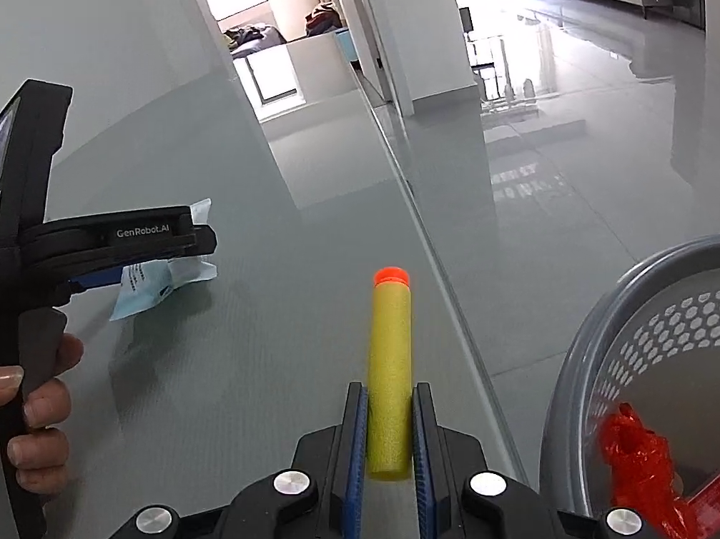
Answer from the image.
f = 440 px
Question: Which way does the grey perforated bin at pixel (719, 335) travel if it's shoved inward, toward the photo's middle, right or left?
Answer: left

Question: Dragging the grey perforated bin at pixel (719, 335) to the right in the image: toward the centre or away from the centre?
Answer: away from the centre

